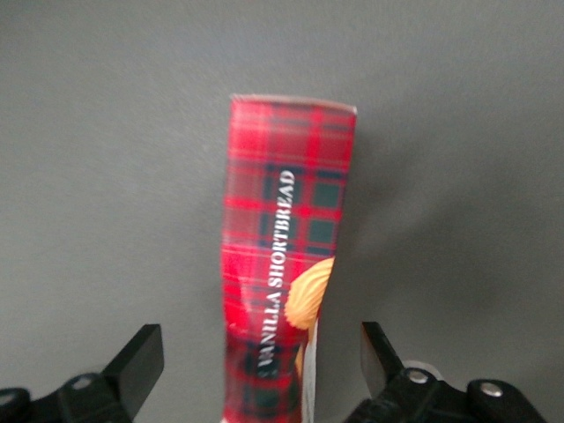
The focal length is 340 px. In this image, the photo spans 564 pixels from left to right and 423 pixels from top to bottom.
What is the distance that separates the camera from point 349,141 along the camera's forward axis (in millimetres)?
112

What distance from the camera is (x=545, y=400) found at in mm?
217

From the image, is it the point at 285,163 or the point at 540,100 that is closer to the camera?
the point at 285,163

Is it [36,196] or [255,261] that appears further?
[36,196]

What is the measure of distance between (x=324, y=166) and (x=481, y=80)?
0.136 m

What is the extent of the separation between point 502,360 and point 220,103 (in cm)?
23.7

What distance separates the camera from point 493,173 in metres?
0.196

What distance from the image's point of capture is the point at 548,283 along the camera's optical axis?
0.204 metres

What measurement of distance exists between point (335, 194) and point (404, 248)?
0.374ft

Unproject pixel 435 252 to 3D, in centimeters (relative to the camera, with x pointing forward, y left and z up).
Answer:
(20.8, -9.2, -2.2)

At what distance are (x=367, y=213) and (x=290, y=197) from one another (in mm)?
105

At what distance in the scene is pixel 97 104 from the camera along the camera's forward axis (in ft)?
0.684

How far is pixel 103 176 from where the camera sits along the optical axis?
8.51 inches

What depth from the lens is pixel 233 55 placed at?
0.197 metres

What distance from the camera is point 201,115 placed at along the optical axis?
0.204 m

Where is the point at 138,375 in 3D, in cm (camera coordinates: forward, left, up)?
(12.5, 5.4, -5.9)

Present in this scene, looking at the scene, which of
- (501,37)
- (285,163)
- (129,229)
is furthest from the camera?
(129,229)
